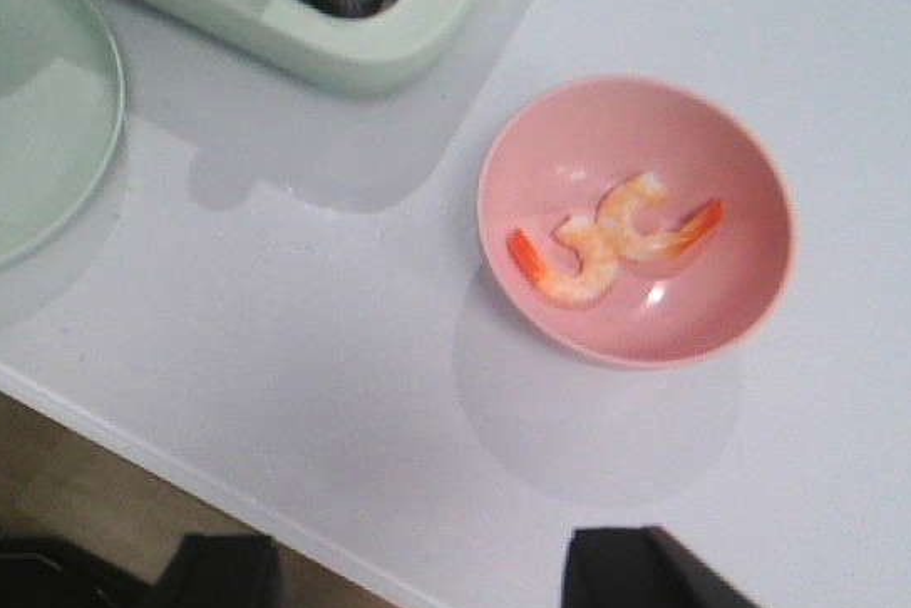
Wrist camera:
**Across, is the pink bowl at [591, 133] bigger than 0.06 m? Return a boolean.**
True

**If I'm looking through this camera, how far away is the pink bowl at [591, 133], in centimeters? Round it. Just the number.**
37

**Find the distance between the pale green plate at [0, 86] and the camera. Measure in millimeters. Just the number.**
388

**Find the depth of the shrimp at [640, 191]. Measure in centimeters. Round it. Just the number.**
38

